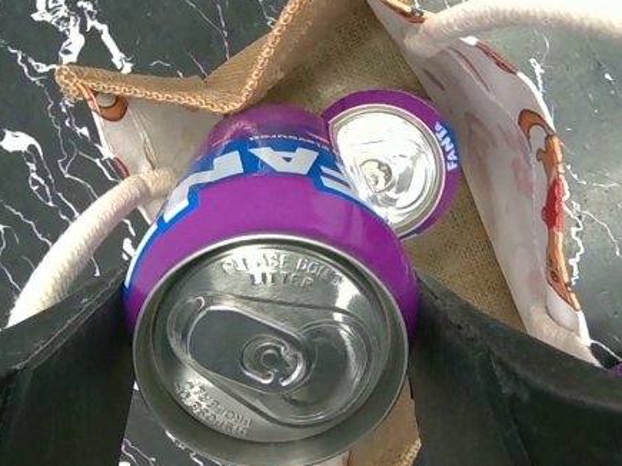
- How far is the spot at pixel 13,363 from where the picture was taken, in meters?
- 0.079 meters
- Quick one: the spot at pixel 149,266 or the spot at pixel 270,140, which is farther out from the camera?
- the spot at pixel 270,140
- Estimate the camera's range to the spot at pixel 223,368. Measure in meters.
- 0.113 meters
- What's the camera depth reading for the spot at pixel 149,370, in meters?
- 0.116 meters
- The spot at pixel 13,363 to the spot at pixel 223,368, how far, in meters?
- 0.043 meters
